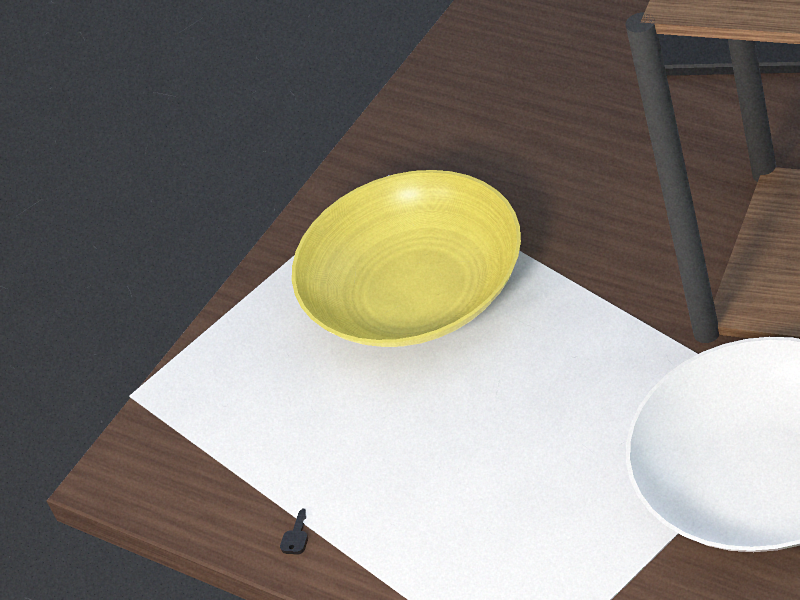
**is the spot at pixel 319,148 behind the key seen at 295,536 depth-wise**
Yes

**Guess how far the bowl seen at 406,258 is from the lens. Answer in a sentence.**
The camera is separated from the bowl seen at 406,258 by 1.93 m.

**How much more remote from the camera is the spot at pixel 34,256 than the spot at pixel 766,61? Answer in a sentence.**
The additional distance from the camera to the spot at pixel 34,256, beyond the spot at pixel 766,61, is 1.21 m.

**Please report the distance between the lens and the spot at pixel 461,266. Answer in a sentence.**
Seen from the camera, the spot at pixel 461,266 lies at a depth of 1.91 m.

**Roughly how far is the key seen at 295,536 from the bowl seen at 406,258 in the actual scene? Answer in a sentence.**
The 3D distance between the key seen at 295,536 and the bowl seen at 406,258 comes to 0.27 m.

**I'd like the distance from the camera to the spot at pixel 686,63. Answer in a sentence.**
The range from the camera to the spot at pixel 686,63 is 2.00 m.

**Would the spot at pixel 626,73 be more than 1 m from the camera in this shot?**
Yes

